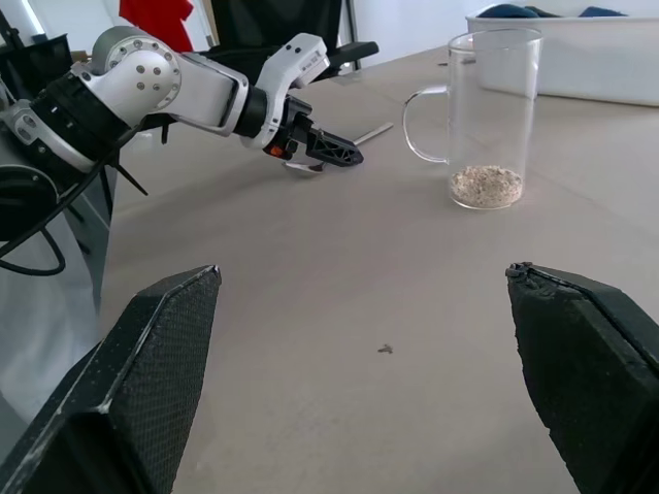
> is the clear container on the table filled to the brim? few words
no, just a little at the bottom
> how far is it the spot at column 183, row 417 to the little oatmeal near column 486, row 185
roughly 283mm
> In three-dimensional space, how far apart are the spot at column 36, row 146 and the spot at column 106, row 63?
roughly 76mm
> Which of these two is further from the camera: the spot at column 106, row 63, the spot at column 564, row 94?
the spot at column 564, row 94
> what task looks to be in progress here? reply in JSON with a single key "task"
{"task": "using a spoon with a glass mug of oats, likely to scoop or stir"}
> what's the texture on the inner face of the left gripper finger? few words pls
fine mesh-like grid
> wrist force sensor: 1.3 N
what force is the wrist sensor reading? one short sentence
The wrist force sensor reads 1.3 N.
> Checking: how far is the little oatmeal near column 486, row 185 from my camera right now?
roughly 305mm
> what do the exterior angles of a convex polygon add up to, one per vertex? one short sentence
They add up to 360 degrees.
